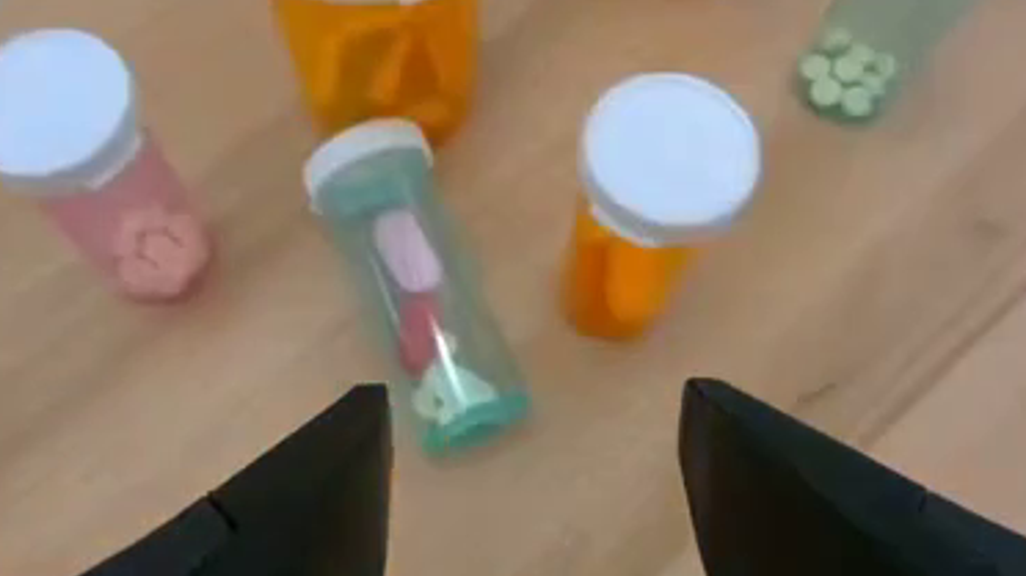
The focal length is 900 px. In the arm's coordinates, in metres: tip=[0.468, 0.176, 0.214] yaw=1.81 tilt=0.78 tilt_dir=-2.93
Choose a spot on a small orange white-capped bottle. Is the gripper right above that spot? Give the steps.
Small orange white-capped bottle: pixel (644, 208)
Spot straight below the gripper: (496, 516)
Offset right in the picture ≈ 0.018 m
Offset up in the picture ≈ 0.034 m
Picture right, in the arm's axes = (cos(yaw), sin(yaw)) = (cos(1.81), sin(1.81)) = (-0.237, 0.972)
Picture up, in the arm's axes = (-sin(yaw), cos(yaw)) = (-0.972, -0.237)
Move = offset right × picture right + offset up × picture up = 0.018 × (-0.237, 0.972) + 0.034 × (-0.972, -0.237) = (-0.037, 0.009) m
Goal = tip + move = (0.468, 0.176) + (-0.037, 0.009) = (0.431, 0.185) m
Distance to move = √((-0.037)² + 0.009²) = 0.038 m
Lined up (within 0.02 m)? 0.038 ≥ 0.02, so no
